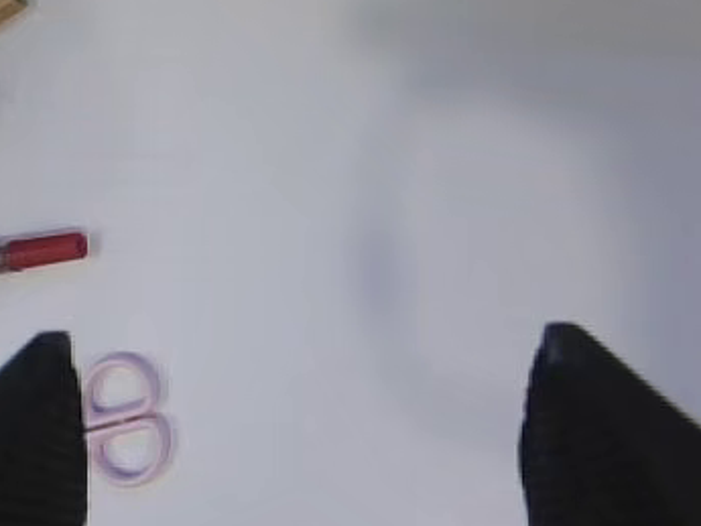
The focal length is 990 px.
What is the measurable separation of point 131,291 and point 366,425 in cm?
11.7

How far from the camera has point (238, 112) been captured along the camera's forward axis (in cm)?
42.7

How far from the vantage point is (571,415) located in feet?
0.342

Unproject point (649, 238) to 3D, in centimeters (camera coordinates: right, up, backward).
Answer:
(11.5, 1.0, -39.4)

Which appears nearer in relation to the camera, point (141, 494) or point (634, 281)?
point (634, 281)

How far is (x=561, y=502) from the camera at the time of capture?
109mm

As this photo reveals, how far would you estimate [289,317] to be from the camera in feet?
1.384

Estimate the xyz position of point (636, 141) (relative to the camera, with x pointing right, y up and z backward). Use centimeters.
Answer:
(11.2, 4.8, -39.5)

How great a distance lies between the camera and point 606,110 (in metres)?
0.397

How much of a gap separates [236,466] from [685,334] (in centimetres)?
18.7

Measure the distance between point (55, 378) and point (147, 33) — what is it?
35.6 cm

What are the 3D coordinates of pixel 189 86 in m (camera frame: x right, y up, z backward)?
(-0.071, 0.078, -0.432)

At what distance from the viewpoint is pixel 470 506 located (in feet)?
1.334

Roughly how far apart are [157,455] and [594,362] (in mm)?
346

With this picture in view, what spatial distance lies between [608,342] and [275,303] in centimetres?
13.4

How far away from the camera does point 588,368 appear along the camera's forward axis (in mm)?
107

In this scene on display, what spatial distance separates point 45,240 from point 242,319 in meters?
0.094

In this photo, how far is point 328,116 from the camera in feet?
1.376

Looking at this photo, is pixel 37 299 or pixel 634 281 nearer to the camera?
pixel 634 281

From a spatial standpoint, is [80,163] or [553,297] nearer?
[553,297]

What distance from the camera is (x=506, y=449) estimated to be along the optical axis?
404 mm
